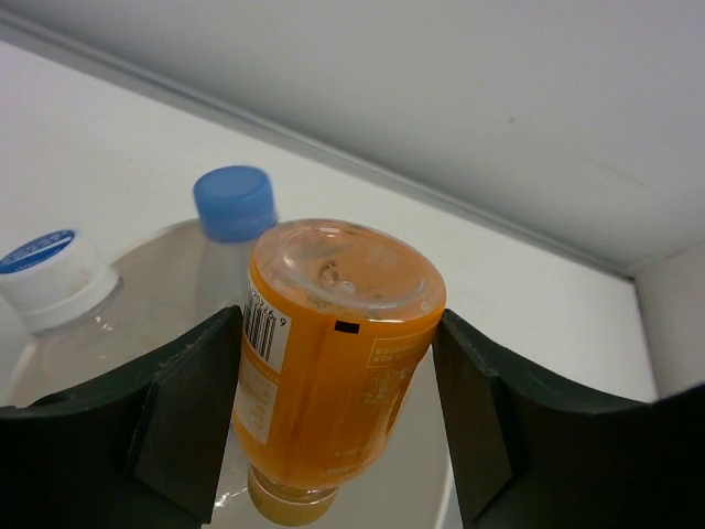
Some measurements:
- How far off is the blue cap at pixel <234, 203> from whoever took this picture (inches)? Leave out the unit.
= 6.6
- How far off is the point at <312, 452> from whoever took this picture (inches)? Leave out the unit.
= 5.1
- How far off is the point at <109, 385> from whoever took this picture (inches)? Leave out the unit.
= 3.3
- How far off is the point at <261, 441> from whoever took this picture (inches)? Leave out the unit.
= 5.2
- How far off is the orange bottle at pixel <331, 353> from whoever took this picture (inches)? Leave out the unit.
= 4.5
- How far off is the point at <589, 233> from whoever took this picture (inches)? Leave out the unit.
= 29.2
